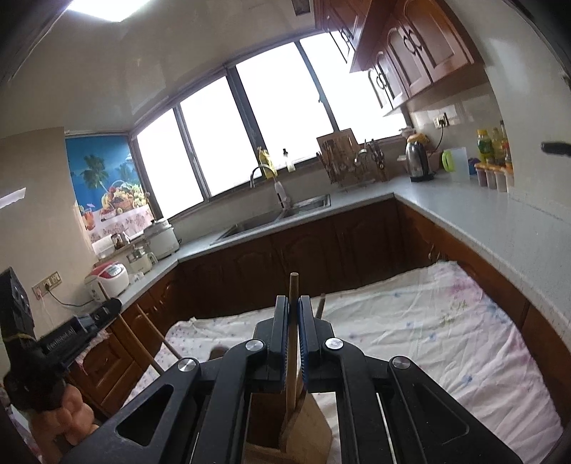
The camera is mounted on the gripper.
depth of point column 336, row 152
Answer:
1354 millimeters, roughly.
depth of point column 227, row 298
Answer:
1436 millimeters, roughly.
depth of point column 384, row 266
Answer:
1194 millimeters, roughly.
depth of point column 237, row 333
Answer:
486 millimeters, roughly.
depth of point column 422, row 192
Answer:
850 millimeters, roughly.
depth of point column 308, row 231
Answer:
1192 millimeters, roughly.
